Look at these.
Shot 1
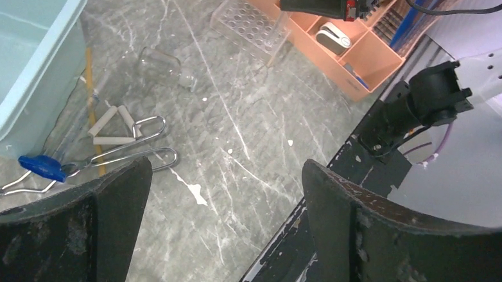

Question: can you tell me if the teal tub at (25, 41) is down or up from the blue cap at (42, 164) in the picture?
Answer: up

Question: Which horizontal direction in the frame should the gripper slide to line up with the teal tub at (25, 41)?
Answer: left

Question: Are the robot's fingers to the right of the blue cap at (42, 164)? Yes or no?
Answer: yes

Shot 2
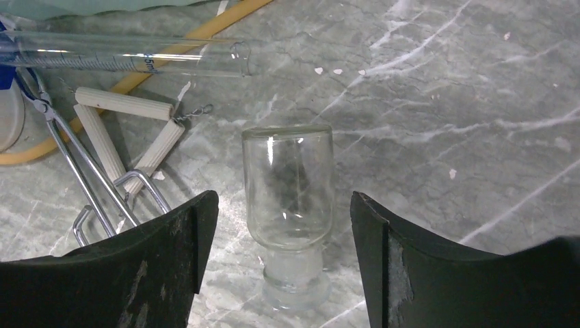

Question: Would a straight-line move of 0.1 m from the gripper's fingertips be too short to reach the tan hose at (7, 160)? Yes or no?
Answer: yes

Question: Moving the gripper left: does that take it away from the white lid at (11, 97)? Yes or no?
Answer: no

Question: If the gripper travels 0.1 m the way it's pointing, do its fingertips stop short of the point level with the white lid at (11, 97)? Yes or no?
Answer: no

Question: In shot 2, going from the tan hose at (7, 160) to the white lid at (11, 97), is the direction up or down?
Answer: up

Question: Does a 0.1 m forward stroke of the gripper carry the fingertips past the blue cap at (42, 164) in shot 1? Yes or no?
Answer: yes

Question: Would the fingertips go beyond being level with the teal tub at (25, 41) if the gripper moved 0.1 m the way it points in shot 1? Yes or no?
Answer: no

